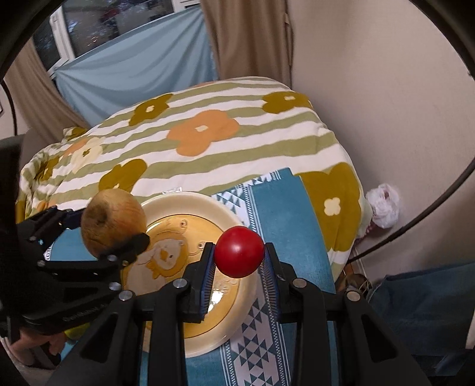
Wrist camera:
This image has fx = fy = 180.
- Judging by depth from the camera, is the plate seen at (x=183, y=220) closer or farther than the blue cloth seen at (x=165, y=55)?
- closer
- The red tomato seen at (x=240, y=247) doesn't move. Which way, right or left, does the blue cloth seen at (x=165, y=55) need to travel in the image to reach it?
- right
- Is the blue cloth seen at (x=165, y=55) a place that the red tomato seen at (x=240, y=247) reaches by moving closer to the camera or farther from the camera?
- farther
